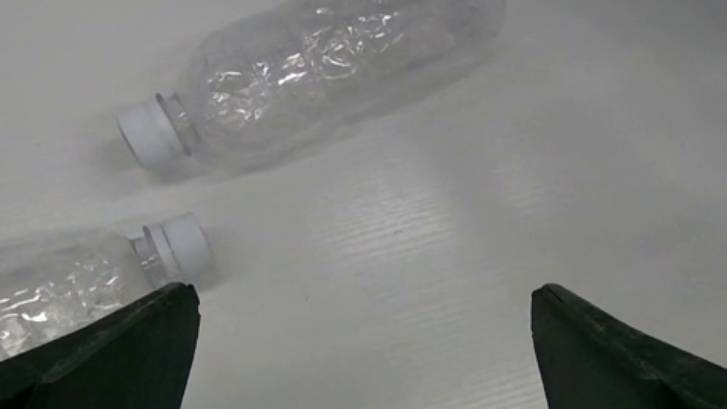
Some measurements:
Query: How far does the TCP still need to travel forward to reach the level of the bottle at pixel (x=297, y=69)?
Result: 14.9 cm
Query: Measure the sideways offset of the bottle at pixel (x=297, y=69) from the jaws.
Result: 3.6 cm left
